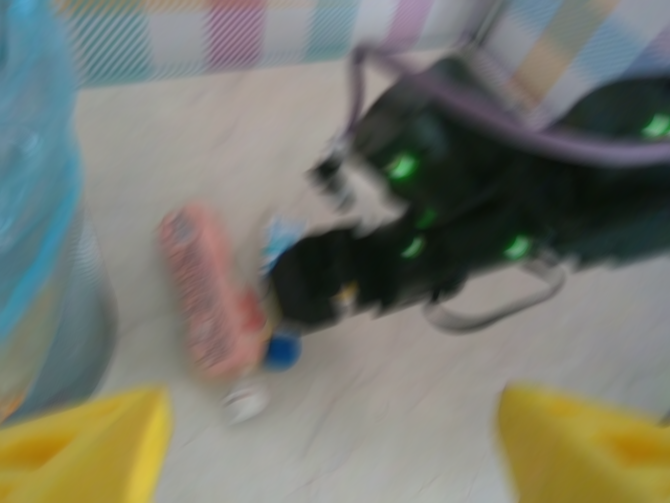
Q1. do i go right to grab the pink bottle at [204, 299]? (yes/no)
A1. No.

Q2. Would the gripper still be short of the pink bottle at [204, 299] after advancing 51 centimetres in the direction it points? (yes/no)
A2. No.

